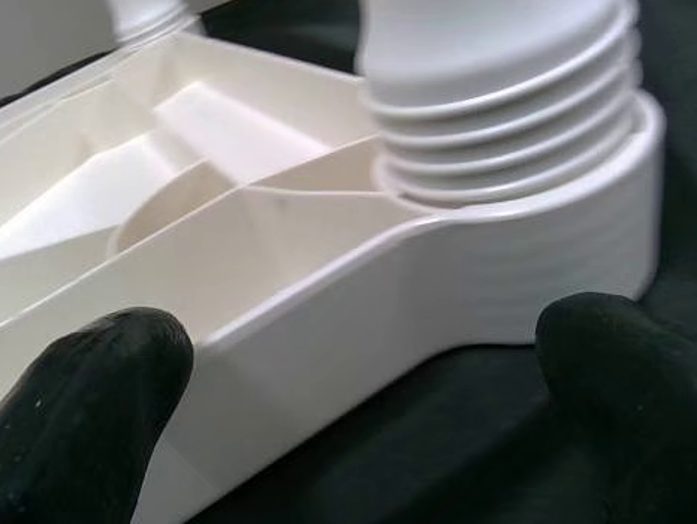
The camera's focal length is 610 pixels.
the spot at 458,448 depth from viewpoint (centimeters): 11.5
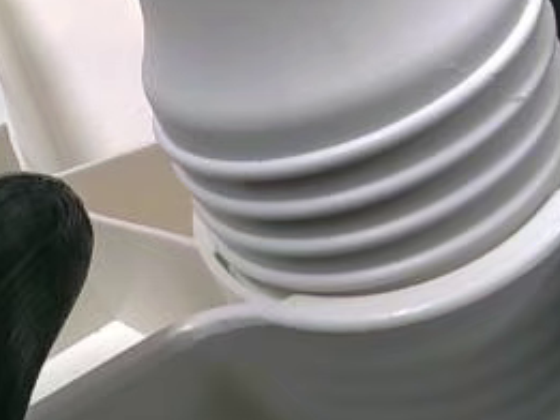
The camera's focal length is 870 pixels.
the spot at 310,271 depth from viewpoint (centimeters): 9.2
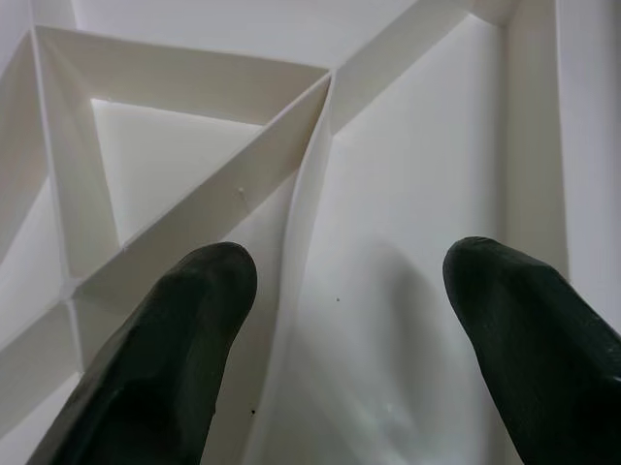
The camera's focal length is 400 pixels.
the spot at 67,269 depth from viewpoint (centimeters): 9.7
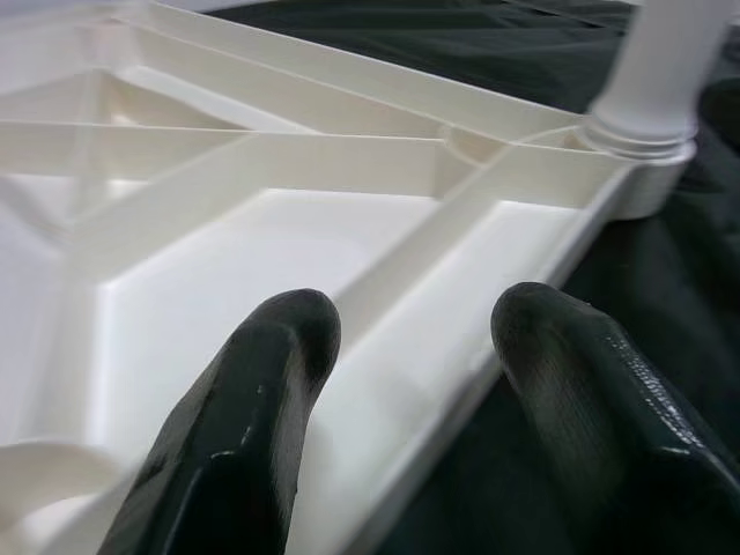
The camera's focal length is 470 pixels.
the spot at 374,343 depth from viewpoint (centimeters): 15.6
